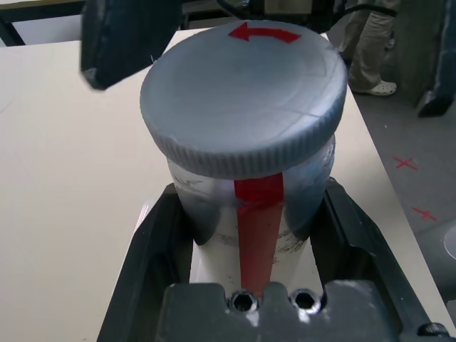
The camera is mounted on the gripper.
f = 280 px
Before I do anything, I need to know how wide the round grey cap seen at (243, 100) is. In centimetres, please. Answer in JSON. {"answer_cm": 5.5}
